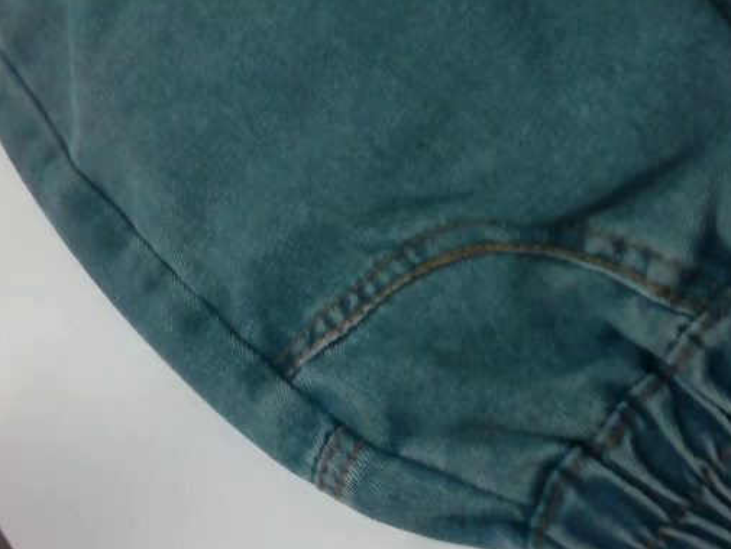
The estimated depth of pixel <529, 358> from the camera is 22.7 centimetres.
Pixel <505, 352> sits 22.9 centimetres from the camera.
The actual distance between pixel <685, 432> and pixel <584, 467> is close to 2.6 centimetres.
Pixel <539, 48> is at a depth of 23.0 centimetres.
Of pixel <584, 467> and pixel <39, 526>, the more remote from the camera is pixel <39, 526>.
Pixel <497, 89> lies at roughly 23.3 centimetres from the camera.
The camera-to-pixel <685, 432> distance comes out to 21.1 centimetres.
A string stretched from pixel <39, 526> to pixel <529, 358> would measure 17.3 centimetres.
